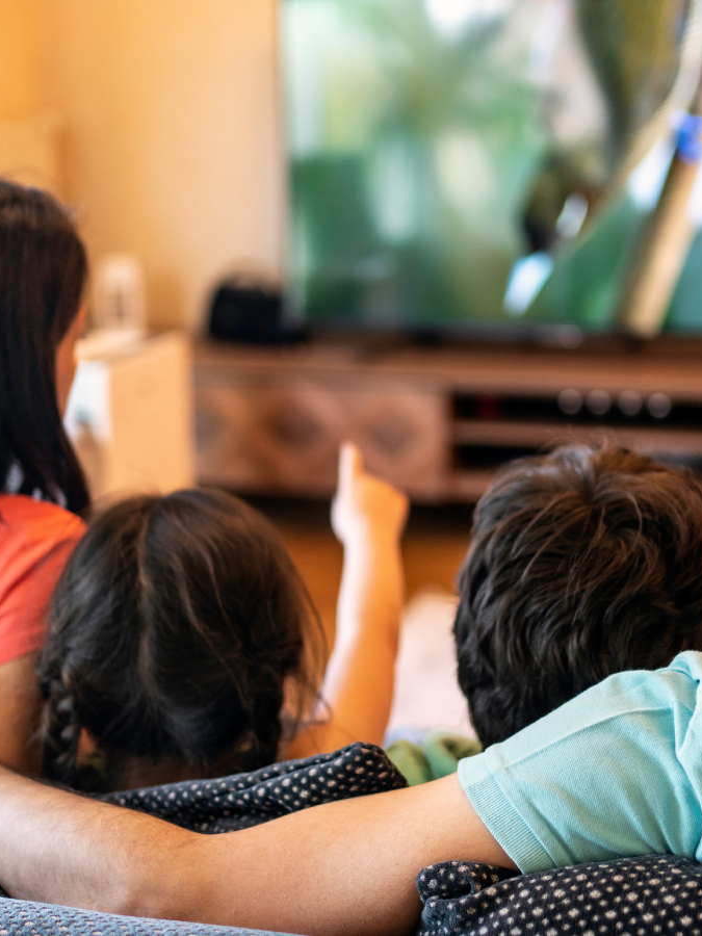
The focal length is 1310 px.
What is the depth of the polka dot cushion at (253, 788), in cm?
90.9
